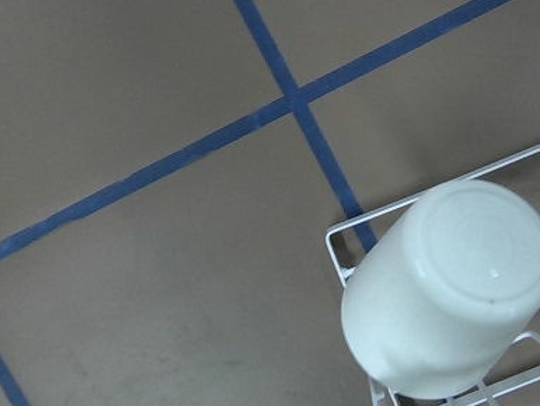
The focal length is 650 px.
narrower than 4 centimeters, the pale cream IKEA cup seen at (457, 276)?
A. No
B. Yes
A.
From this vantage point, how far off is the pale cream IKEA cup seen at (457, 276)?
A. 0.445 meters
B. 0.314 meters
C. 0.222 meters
C.
